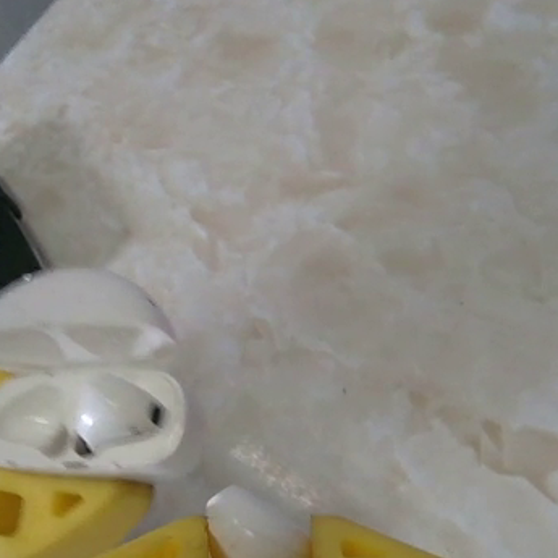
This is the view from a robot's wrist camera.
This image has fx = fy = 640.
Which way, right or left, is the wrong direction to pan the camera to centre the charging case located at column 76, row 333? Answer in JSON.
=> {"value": "right"}
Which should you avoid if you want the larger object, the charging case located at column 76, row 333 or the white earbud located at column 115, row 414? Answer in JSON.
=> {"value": "the white earbud"}
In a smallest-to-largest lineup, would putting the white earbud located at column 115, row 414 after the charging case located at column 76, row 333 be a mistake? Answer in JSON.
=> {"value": "yes"}
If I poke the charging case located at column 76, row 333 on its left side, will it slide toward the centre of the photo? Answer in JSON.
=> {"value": "yes"}
